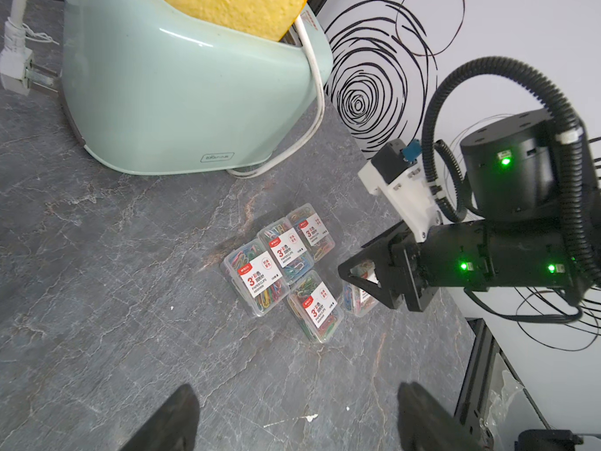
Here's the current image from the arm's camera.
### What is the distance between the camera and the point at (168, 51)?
19.9 cm.

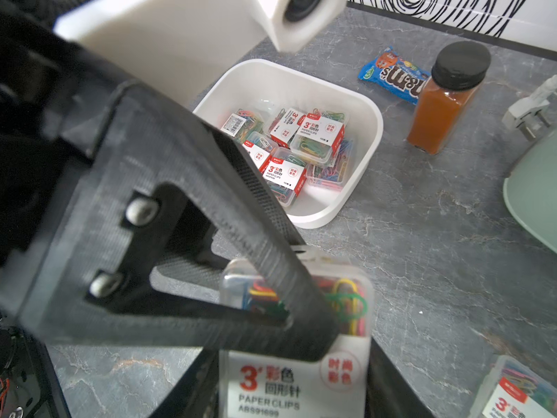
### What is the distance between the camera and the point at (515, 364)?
18.3 cm.

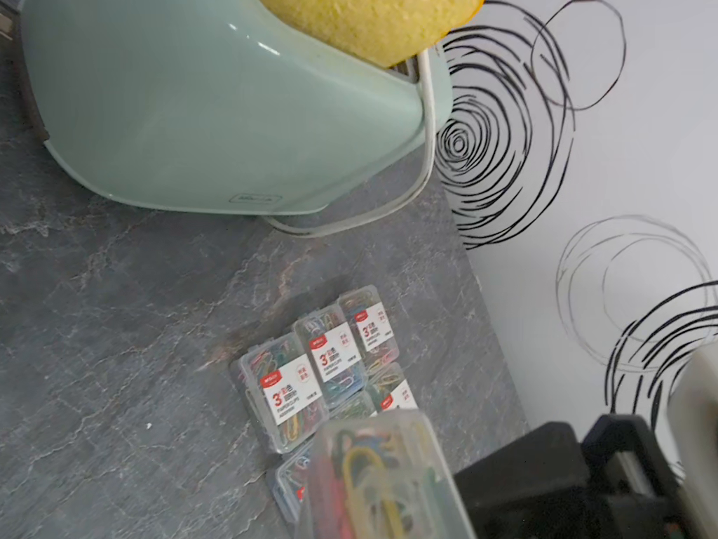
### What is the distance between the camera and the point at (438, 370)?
52.0 cm.

